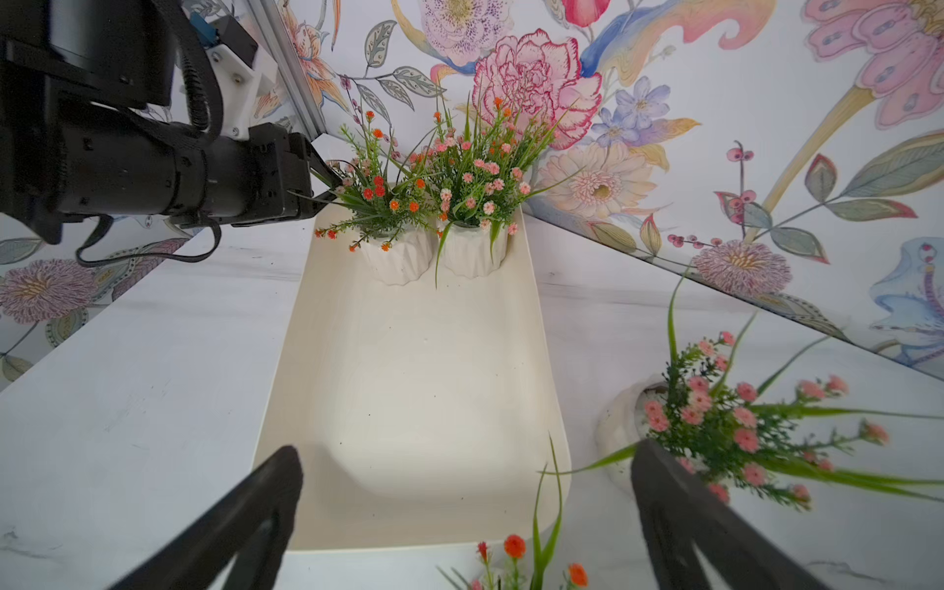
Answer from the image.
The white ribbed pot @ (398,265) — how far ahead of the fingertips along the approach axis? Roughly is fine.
0.31 metres along the approach axis.

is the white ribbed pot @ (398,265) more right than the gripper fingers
No.

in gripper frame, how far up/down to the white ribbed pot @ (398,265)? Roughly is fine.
It's 0.08 metres down in the gripper's frame.

